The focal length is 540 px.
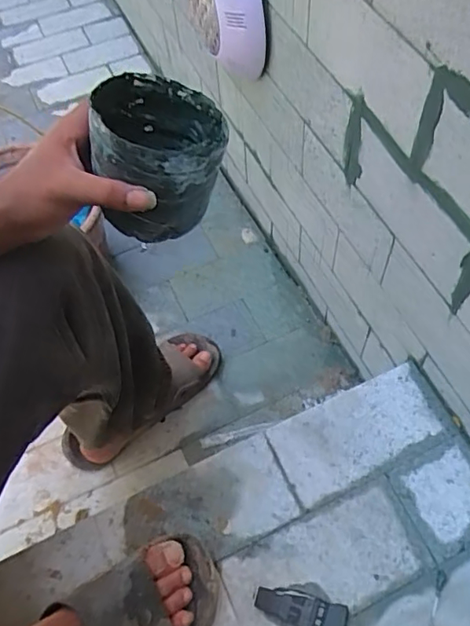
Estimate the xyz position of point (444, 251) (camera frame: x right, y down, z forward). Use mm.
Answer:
(196, -57, 499)

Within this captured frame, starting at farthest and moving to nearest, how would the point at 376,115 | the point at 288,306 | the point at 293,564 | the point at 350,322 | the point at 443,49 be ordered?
the point at 288,306 > the point at 350,322 > the point at 293,564 > the point at 376,115 > the point at 443,49

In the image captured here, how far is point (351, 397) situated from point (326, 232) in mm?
239

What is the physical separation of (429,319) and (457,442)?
0.146 m

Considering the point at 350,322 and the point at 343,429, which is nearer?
the point at 343,429

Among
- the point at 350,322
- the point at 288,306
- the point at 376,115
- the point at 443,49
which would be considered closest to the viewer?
the point at 443,49

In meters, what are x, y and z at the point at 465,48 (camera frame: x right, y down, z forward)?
(0.162, -0.186, 0.368)

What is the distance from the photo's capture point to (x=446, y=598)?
0.538m

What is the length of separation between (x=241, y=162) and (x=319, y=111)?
396 mm

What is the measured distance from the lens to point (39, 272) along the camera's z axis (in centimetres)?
44.7

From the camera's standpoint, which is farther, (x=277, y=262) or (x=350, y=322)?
(x=277, y=262)

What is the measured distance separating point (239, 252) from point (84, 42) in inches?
32.82

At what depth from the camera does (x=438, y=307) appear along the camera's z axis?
0.549 m

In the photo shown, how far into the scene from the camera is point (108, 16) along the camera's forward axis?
147.7cm

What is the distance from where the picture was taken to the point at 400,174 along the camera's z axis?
51.2 cm

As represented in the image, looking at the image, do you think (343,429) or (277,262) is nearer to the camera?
(343,429)

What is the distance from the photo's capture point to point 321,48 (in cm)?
55.3

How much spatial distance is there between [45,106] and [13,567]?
3.614 ft

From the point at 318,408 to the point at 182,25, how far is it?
0.786 metres

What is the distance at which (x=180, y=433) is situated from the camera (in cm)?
86.0

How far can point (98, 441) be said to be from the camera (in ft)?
2.546

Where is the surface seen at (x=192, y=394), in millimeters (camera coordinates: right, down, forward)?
(-67, 129, 872)

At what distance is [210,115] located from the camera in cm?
38.5
